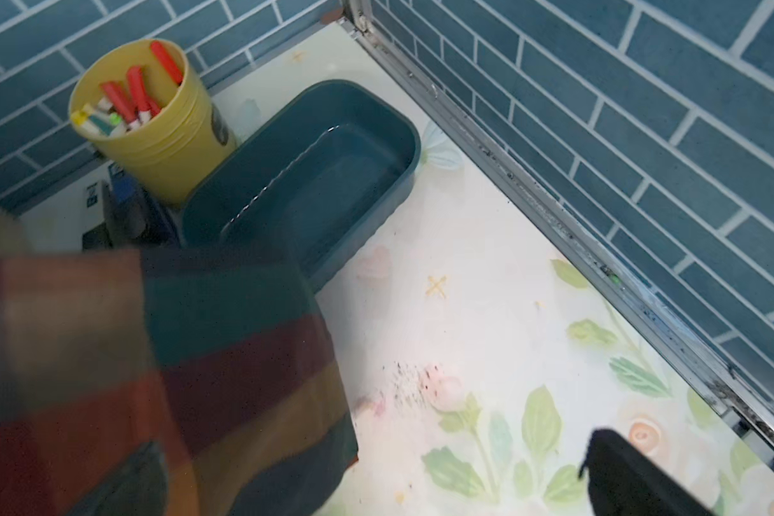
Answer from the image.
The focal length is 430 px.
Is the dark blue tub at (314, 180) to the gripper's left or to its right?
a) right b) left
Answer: b
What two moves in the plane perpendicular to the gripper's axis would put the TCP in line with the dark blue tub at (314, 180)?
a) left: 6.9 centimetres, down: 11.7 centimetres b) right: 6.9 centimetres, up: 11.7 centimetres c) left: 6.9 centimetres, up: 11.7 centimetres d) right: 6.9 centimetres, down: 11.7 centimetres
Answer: a
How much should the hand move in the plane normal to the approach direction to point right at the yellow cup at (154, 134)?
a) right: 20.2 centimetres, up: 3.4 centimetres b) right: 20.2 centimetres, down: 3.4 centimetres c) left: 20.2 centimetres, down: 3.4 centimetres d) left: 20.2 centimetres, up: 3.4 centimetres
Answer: c
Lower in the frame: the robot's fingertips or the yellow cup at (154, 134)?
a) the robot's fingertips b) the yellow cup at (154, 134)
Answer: a
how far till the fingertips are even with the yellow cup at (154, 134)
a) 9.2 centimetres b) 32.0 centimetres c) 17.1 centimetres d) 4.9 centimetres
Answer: b
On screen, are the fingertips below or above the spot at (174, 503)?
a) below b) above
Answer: b
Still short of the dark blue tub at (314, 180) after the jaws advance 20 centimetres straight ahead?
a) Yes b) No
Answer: a
